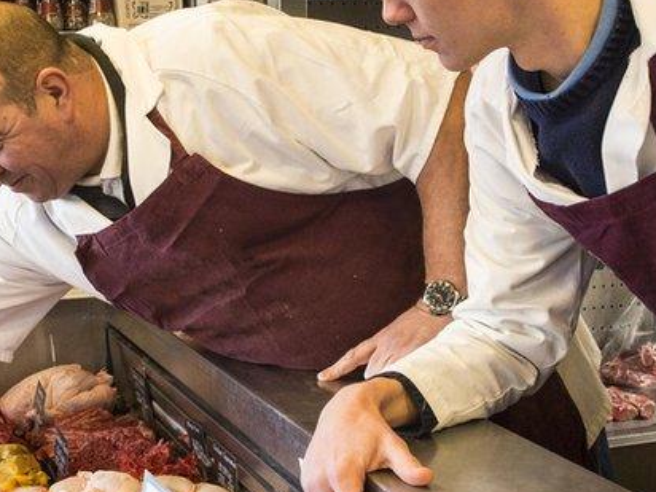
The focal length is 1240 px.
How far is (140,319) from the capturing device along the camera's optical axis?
113 inches

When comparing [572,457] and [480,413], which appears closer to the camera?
[480,413]

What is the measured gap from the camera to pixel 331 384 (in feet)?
7.18

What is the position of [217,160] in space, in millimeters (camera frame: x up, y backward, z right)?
(167, -2410, -215)

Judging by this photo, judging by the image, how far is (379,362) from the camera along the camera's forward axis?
2.17 metres

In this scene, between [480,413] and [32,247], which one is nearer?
[480,413]

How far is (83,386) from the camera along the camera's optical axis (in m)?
3.24

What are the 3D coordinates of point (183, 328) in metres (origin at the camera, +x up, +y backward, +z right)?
(-0.17, -2.53, -0.30)

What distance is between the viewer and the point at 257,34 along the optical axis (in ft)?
8.04

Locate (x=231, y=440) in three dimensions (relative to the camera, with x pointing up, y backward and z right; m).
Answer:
(-0.37, -2.34, -0.18)

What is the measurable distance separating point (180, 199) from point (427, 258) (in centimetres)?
50

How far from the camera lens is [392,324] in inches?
91.0

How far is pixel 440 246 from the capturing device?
2441 mm

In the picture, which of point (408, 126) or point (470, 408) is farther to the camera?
point (408, 126)

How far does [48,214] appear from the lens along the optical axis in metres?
2.56

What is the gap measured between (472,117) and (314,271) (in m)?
0.63

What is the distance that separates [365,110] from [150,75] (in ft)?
1.39

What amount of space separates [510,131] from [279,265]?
737 millimetres

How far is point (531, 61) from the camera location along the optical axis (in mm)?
1714

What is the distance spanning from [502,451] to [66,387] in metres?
1.73

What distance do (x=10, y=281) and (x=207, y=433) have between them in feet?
2.07
